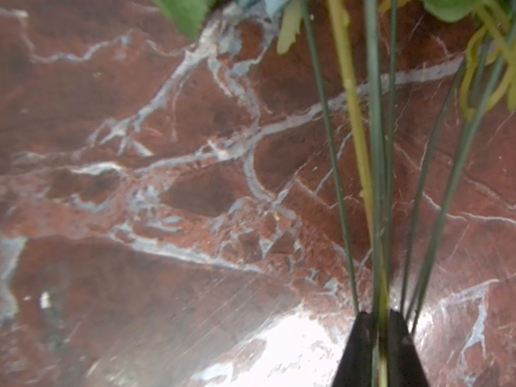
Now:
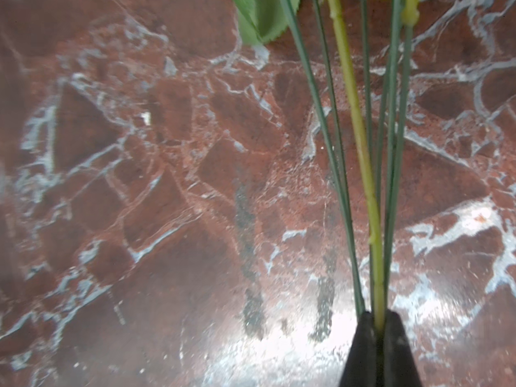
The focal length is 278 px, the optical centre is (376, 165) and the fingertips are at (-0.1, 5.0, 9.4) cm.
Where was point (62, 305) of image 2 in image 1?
out of view
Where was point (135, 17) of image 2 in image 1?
out of view
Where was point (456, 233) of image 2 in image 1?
[268, 364]
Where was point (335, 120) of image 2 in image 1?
[36, 255]
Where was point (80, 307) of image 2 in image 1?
out of view
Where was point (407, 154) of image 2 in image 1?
[168, 276]
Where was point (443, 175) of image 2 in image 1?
[229, 293]
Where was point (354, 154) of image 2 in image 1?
[79, 297]
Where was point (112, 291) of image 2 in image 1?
out of view
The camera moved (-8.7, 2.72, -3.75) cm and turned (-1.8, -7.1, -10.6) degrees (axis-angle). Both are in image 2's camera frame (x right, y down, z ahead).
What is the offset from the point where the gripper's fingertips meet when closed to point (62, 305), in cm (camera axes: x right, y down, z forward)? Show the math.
Same point in image 1: out of view, so can't triangulate
Depth by eye ≈ 16.6 cm
Right of the camera ≈ -18.9 cm
Down from the camera ≈ 7.8 cm
Offset = (right, down, depth) − fingertips = (-18.9, 7.8, 16.6) − (-0.1, 5.0, 9.4) = (-18.8, 2.8, 7.2) cm
Between the fingers? no
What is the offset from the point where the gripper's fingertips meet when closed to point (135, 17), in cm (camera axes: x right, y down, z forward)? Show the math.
Same point in image 1: out of view, so can't triangulate
Depth by eye ≈ 14.6 cm
Right of the camera ≈ -12.7 cm
Down from the camera ≈ -7.4 cm
Offset = (right, down, depth) − fingertips = (-12.7, -7.4, 14.6) − (-0.1, 5.0, 9.4) = (-12.6, -12.4, 5.2) cm
Between the fingers? no
